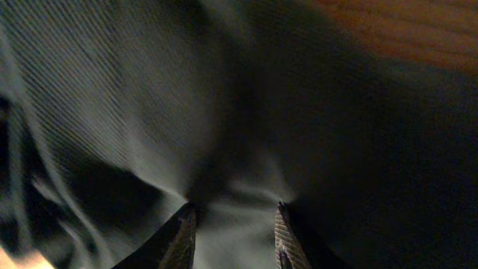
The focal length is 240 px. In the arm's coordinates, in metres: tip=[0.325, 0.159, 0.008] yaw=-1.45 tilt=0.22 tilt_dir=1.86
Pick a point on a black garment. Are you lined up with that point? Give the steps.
Black garment: pixel (261, 103)
Going straight down, the gripper lands at: (236, 222)
Error right in the image ≈ 0.007 m
Error up in the image ≈ 0.047 m
Image right, in the arm's axes = (cos(yaw), sin(yaw)) = (cos(-1.45), sin(-1.45)) = (0.121, -0.993)
Image up, in the arm's axes = (-sin(yaw), cos(yaw)) = (0.993, 0.121)
Move = error right * image right + error up * image up = 0.007 * (0.121, -0.993) + 0.047 * (0.993, 0.121) = (0.048, -0.001) m
Goal = tip + move = (0.325, 0.159) + (0.048, -0.001) = (0.373, 0.158) m
Length of the move = sqrt(0.048^2 + (-0.001)^2) = 0.048 m
Lined up (within 0.02 m)? 0.048 >= 0.02, so no
